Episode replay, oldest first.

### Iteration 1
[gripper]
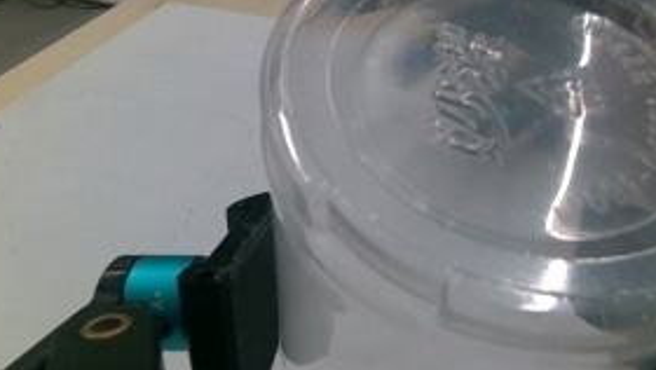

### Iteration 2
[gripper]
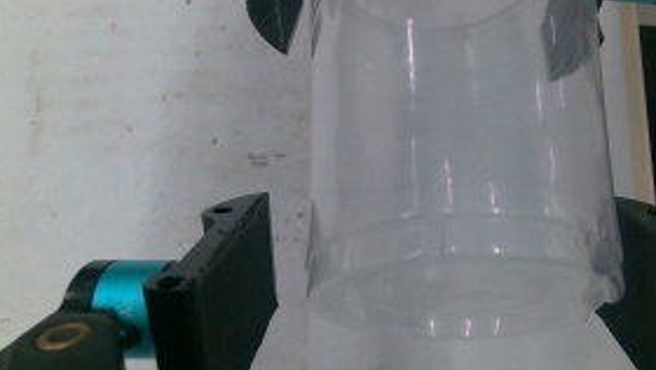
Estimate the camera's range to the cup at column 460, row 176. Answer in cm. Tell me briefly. 8.7 centimetres, roughly.
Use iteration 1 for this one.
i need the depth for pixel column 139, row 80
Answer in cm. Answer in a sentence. It's roughly 49.1 centimetres from the lens.
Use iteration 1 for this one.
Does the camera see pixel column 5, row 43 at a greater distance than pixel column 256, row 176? Yes.
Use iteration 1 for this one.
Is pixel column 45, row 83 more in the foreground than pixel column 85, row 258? No.
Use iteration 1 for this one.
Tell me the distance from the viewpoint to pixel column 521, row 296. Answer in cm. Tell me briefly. Roughly 6.6 centimetres.
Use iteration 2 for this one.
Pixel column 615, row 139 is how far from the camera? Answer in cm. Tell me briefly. About 21.0 centimetres.
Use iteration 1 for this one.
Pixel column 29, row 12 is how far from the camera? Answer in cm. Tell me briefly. Close to 225.5 centimetres.
